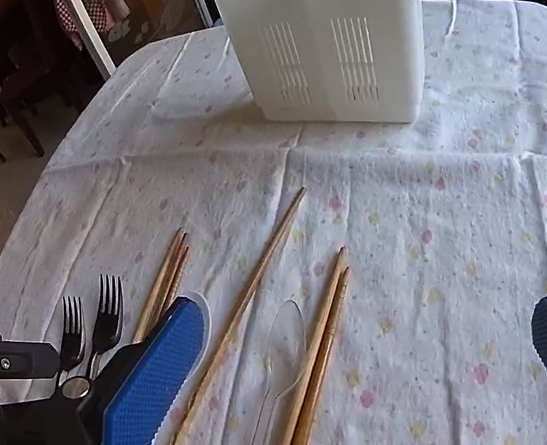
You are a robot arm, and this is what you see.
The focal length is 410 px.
The direct distance between the surface at (206, 0) and the surface at (21, 285) works out to 185.0 cm.
Along the camera's viewing axis, the surface at (495, 174) is 24.0 cm out.
distance from the surface at (130, 275) to the surface at (532, 10) is roughly 48.9 cm
Between the surface at (243, 361) and the surface at (206, 0), the one closer to the camera is the surface at (243, 361).
